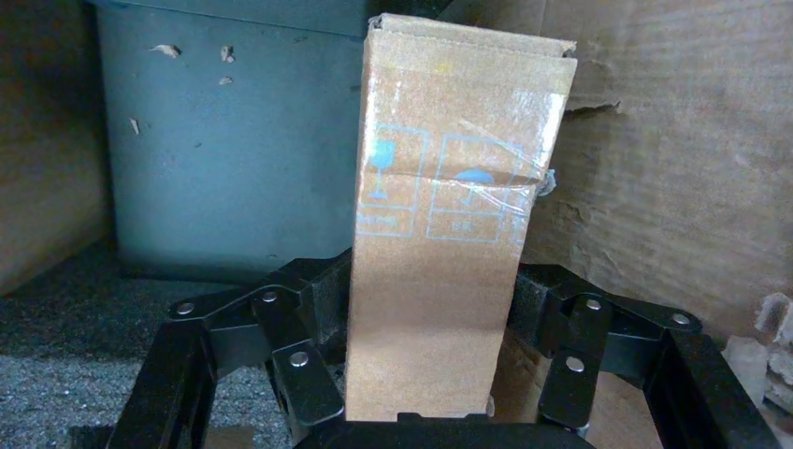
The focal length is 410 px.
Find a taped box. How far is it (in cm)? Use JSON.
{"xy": [467, 86], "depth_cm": 10.8}
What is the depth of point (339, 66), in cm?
25.7
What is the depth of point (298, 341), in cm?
9.2
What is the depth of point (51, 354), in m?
0.207
